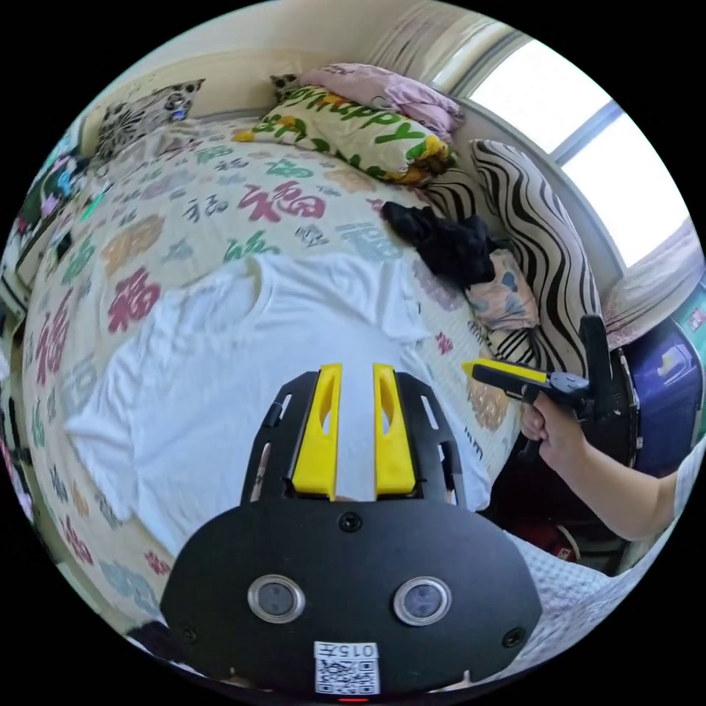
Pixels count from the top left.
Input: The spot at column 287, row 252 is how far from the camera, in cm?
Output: about 35.0 cm
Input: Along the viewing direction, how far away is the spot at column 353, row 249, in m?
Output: about 0.412 m
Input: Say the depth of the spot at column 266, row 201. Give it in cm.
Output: about 38.0 cm
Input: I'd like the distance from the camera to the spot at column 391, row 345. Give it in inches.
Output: about 14.5 in
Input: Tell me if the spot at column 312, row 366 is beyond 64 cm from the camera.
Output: no
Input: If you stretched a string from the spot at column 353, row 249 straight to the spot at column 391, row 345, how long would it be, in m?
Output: about 0.230 m
